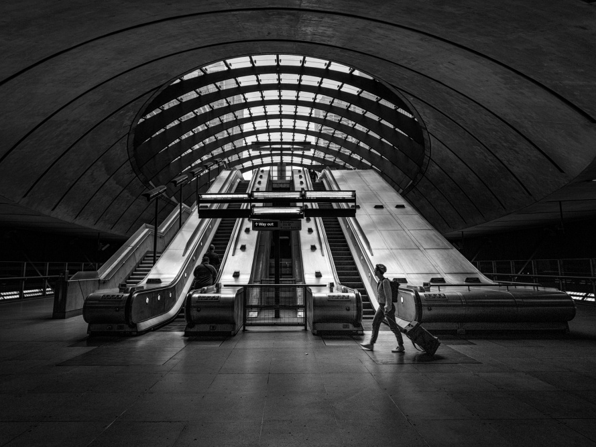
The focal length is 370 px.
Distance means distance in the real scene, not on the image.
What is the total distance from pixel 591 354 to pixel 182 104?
2538cm

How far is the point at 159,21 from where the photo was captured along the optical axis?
8.66m

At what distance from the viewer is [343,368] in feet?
18.2

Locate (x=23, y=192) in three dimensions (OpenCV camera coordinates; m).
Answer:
(-10.12, -1.16, 13.26)

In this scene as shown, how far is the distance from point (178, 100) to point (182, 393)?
24518 mm

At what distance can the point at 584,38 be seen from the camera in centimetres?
642

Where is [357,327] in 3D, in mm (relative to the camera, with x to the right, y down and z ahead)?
(1340, 2343, 8328)

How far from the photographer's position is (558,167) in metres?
11.6

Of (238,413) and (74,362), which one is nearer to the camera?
(238,413)

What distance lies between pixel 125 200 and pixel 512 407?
24.4 meters

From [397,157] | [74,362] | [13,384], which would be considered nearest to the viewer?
[13,384]

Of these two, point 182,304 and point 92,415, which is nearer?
point 92,415

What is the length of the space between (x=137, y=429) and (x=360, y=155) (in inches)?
1428

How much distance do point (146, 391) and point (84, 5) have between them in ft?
23.2

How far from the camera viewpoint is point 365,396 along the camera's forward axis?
4.36m

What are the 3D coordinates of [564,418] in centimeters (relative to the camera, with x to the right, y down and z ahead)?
(266, 194, 374)

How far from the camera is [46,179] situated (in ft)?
47.1

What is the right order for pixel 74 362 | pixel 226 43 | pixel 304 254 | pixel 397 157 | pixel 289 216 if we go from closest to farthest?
pixel 74 362
pixel 289 216
pixel 226 43
pixel 304 254
pixel 397 157

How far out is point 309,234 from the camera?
1585 centimetres

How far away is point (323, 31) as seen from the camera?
34.2 feet

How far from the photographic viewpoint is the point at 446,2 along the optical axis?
7.16m

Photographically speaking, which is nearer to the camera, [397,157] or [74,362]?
[74,362]

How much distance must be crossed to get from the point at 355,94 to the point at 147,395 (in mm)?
25925
